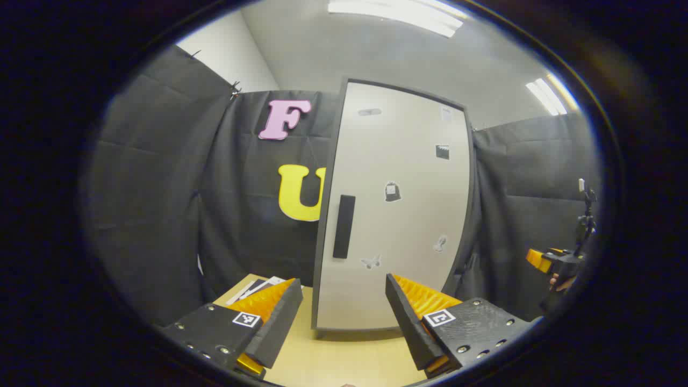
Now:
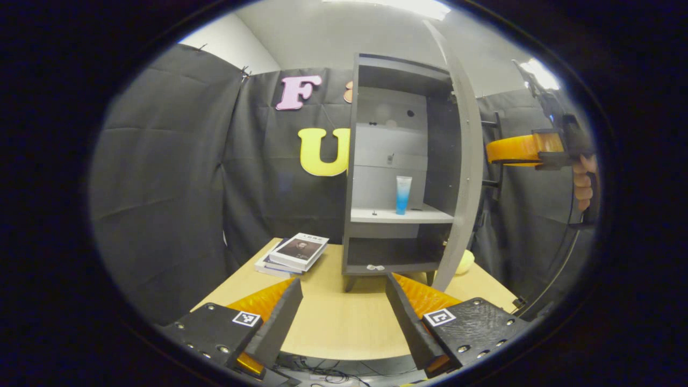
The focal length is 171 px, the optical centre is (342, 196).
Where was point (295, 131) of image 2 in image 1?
[276, 166]
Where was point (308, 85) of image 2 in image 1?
[296, 111]
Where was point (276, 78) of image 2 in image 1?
[263, 99]
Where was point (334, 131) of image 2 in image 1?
[317, 170]
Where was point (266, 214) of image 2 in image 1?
[242, 253]
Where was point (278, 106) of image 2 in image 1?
[261, 134]
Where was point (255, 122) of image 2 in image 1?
[236, 151]
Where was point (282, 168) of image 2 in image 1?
[260, 207]
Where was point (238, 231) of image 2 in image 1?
[214, 264]
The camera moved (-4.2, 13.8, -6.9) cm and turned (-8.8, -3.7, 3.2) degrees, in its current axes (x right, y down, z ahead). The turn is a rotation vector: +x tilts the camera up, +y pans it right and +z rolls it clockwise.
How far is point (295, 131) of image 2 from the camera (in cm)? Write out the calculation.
Same point in image 1: (276, 166)
Lens distortion: too large to triangulate
Estimated depth ≈ 96.9 cm
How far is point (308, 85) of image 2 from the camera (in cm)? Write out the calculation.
Same point in image 1: (296, 111)
Lens distortion: too large to triangulate
Estimated depth ≈ 94.2 cm
